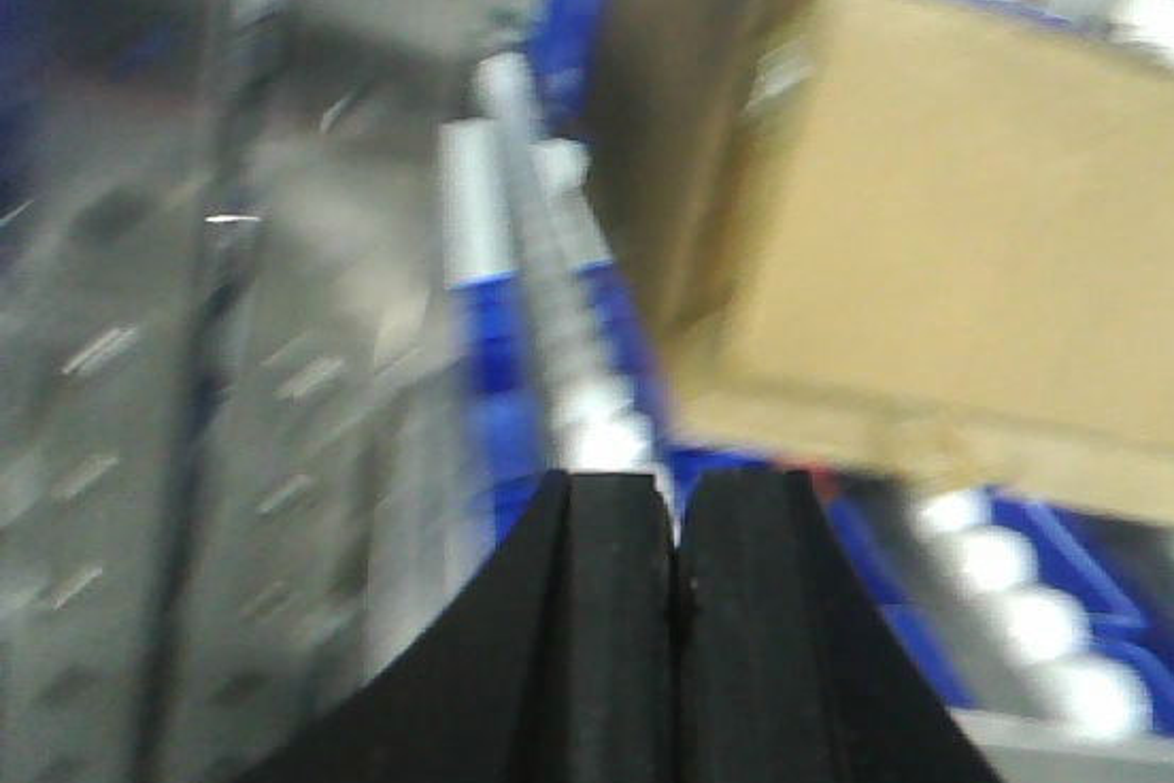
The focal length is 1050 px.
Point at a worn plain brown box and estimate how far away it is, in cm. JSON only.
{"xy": [1036, 260], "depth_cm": 40.9}
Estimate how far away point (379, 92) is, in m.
0.292
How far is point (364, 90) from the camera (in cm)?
28.9
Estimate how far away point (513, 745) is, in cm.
6.8
